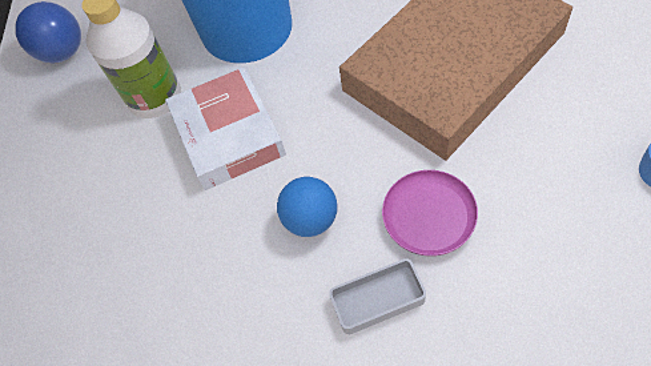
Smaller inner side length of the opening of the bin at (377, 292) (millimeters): 36 mm
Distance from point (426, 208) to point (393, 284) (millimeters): 83 mm
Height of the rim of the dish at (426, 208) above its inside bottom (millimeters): 10 mm
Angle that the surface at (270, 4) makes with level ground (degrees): 88 degrees
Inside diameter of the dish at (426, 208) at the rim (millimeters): 88 mm
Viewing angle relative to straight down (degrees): 30 degrees
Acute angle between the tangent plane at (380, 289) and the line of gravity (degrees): 90 degrees
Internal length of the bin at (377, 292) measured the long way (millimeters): 75 mm
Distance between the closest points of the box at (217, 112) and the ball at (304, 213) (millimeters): 52 mm
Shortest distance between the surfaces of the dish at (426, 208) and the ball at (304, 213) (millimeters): 43 mm
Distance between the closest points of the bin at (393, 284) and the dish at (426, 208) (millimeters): 9 mm
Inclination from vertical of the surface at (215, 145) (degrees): 90 degrees
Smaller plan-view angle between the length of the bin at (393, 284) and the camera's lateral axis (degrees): 20 degrees
